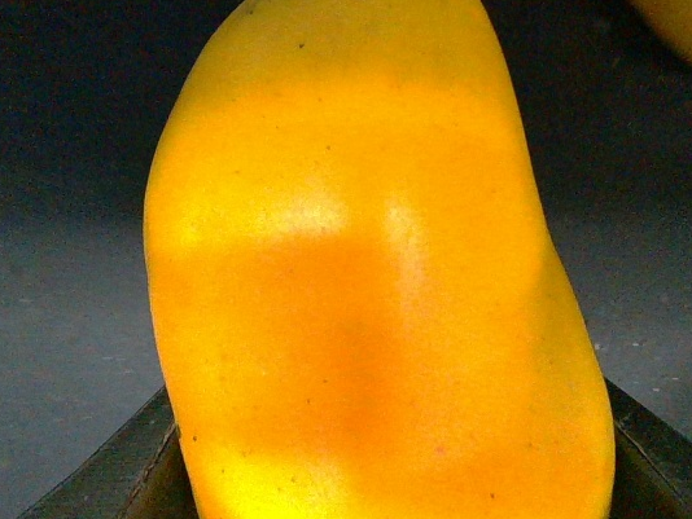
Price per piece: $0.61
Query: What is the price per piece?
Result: The price is $0.61 per piece.
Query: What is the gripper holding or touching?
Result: It appears to be holding a smooth orange-yellow fruit that looks like a mango.
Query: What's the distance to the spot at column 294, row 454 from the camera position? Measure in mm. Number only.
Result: 61
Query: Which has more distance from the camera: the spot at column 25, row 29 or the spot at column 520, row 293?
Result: spot at column 25, row 29
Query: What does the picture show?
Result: A close-up of a smooth orange-yellow, mango-like fruit over a dark grey surface, with dark ribbed parts at the bottom and another orange-yellow object in the top right corner.
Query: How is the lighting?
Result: The fruit is brightly lit with shiny highlights, while the background is dark and grainy.
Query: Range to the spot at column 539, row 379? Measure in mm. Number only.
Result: 63
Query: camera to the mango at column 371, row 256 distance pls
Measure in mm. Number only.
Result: 61
